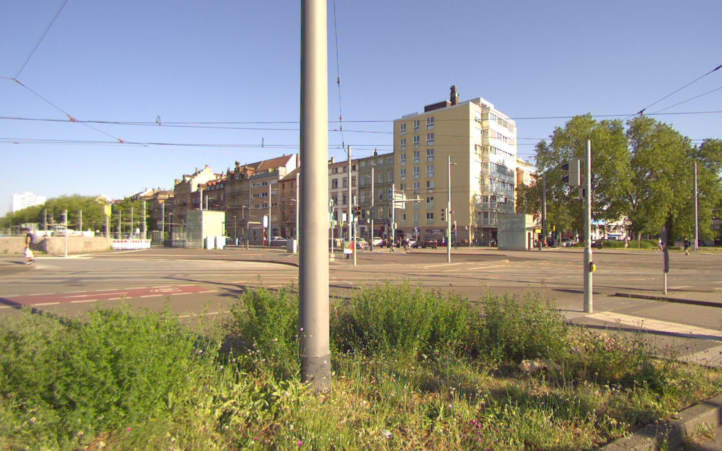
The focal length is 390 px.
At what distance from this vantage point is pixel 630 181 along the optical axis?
58.3 metres

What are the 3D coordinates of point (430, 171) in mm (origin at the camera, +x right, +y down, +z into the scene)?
(12204, -9136, 68125)

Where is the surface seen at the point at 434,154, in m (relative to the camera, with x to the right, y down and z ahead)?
(12.87, -11.85, 66.97)

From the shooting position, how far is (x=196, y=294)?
964cm

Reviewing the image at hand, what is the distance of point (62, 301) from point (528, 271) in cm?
1534

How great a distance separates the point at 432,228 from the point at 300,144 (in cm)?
6485

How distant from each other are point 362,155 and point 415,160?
12.5m

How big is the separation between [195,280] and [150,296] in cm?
329

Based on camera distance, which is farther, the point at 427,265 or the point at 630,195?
the point at 630,195

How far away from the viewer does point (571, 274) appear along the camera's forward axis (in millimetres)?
14750

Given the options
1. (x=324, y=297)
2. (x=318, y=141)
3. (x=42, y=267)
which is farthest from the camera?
(x=42, y=267)

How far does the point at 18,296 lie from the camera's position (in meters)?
9.43

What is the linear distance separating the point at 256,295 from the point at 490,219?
62.3 metres

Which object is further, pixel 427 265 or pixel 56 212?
pixel 56 212

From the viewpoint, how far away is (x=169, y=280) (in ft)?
41.8

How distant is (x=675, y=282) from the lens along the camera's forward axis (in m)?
12.2

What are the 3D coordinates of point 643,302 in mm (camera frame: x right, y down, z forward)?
(6498, 1698, 8722)

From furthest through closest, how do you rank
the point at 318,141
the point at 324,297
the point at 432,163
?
1. the point at 432,163
2. the point at 324,297
3. the point at 318,141

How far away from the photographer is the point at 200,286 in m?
11.1

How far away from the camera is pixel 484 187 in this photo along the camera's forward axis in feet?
216

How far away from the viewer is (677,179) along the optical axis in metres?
54.8

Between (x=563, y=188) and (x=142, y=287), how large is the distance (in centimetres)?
6448

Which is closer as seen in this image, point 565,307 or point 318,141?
point 318,141
